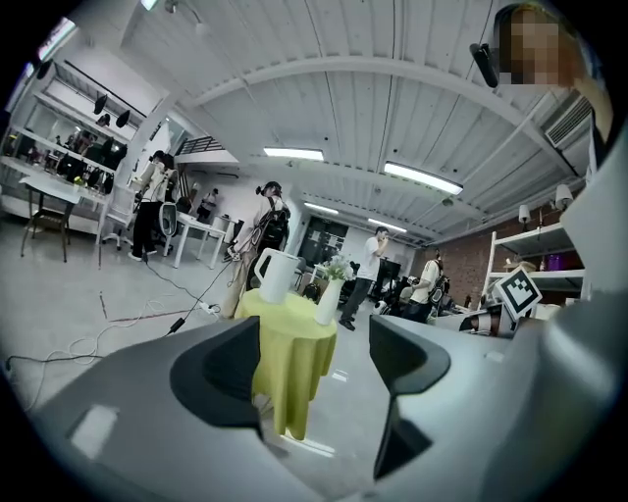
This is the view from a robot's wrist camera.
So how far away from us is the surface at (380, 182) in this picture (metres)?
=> Somewhere near 2.63 m.
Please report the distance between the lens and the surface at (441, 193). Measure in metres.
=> Depth: 2.25 m.
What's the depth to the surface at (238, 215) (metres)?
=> Maybe 4.52 m.
